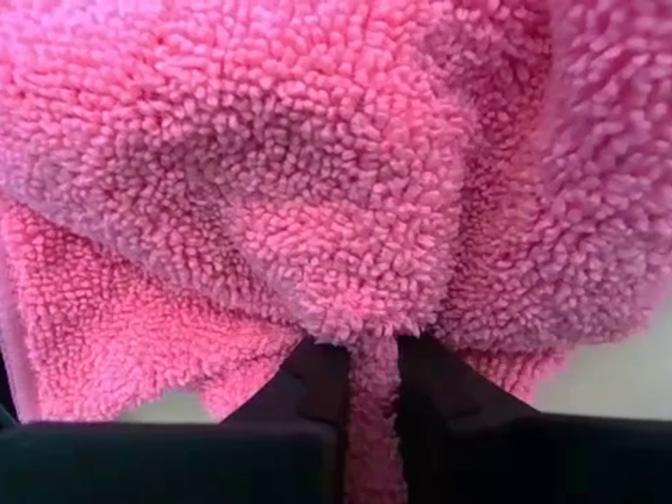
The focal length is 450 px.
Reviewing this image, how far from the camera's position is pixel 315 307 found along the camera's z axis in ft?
0.289

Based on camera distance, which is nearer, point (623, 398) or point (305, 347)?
point (305, 347)

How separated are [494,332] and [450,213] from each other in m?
0.027

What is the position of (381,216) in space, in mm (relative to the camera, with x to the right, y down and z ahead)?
(8, -7, 85)

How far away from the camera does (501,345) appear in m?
0.096

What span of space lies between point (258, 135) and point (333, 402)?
4.7 cm

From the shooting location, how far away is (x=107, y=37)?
7.9 cm

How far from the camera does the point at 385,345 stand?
0.280ft

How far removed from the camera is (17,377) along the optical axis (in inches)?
4.48

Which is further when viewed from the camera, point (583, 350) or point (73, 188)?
point (583, 350)

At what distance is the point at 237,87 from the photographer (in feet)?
0.250

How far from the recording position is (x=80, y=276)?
107 millimetres

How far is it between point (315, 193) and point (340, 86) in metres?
0.020

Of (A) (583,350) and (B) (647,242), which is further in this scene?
(A) (583,350)

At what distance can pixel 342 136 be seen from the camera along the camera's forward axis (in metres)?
0.079

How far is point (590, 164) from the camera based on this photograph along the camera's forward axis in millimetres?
78

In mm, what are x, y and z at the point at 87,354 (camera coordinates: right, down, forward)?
(-64, 26, 113)

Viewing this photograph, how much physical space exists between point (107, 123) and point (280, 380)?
0.055m

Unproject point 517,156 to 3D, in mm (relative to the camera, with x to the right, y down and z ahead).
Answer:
(34, -18, 85)

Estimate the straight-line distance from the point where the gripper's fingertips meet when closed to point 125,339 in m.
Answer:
0.060

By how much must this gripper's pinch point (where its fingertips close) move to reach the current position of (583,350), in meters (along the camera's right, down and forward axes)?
(0.054, 0.004, 0.003)

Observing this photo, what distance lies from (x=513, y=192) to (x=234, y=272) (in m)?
0.059

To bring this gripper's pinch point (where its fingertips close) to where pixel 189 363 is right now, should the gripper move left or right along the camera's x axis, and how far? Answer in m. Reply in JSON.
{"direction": "left", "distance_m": 0.042}
